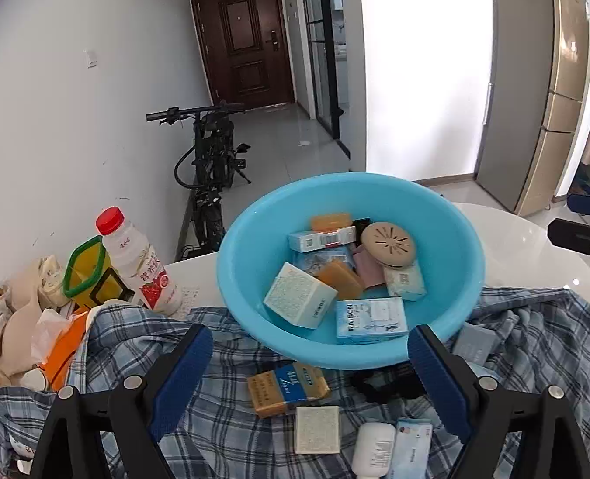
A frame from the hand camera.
### Of the two, pixel (457, 384) and the round tan disc at (388, 239), which is closest to the camera?
Pixel (457, 384), it seems.

### Of the two, the red-capped drink bottle at (135, 258) and the light blue packet at (411, 451), which is closest to the camera?
The light blue packet, it seems.

### Of the two, the pale square box at (317, 429) and the yellow-blue pack at (286, 387), which is closest to the camera?
The pale square box, it seems.

### Of the two, pixel (313, 41) and the white bottle at (372, 453), which is closest to the camera?
The white bottle at (372, 453), it seems.

### Of the two, pixel (431, 215) and the plaid cloth at (232, 459), which is closest to the camera?
The plaid cloth at (232, 459), it seems.

### Of the two, pixel (444, 76) and pixel (310, 209), which is closest to the camera?
Pixel (310, 209), it seems.

